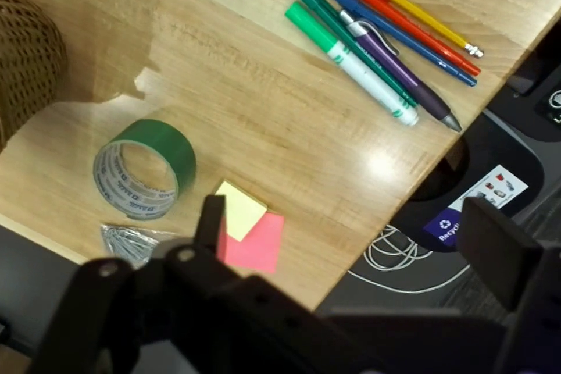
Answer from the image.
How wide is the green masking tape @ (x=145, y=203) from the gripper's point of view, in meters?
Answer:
0.095 m
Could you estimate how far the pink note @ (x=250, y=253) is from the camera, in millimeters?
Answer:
455 mm
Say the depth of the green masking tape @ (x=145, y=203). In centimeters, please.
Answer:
42.1 cm
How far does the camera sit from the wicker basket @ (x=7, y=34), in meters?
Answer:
0.321 m
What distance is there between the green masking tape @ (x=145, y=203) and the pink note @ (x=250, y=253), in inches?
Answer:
4.8 in
